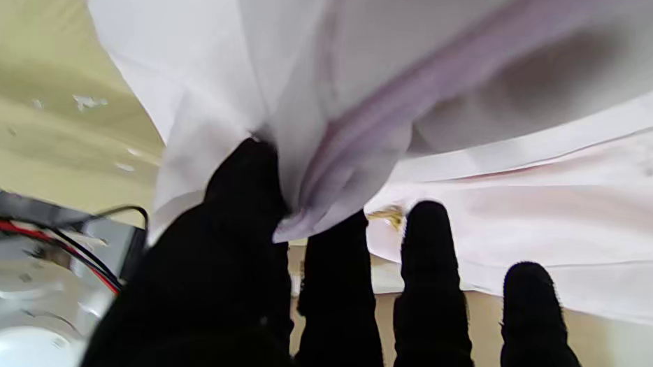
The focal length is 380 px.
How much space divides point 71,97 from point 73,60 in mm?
74

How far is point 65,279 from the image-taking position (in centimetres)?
36.6

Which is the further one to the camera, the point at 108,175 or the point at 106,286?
the point at 108,175

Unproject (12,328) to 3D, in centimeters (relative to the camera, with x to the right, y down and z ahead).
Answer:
(-24.7, 11.4, 31.7)

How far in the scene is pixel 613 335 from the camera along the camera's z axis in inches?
17.25

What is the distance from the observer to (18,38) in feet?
0.913

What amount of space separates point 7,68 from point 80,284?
198mm

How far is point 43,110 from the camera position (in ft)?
1.289

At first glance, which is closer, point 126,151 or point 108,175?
point 126,151

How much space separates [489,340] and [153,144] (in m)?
0.505

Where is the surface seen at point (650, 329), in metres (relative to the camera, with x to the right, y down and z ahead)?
(0.381, 0.172, 0.418)

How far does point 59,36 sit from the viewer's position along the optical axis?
0.267 meters

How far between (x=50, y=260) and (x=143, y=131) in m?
0.149

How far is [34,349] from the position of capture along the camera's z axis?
0.326 metres

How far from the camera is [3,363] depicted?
0.320m

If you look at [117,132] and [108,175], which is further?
[108,175]

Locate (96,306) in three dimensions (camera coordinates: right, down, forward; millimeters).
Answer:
(-225, 121, 391)

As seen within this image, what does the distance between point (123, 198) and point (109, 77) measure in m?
0.478

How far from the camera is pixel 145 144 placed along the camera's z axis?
44.3cm

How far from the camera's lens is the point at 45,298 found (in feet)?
1.124

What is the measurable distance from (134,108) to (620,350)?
592 mm
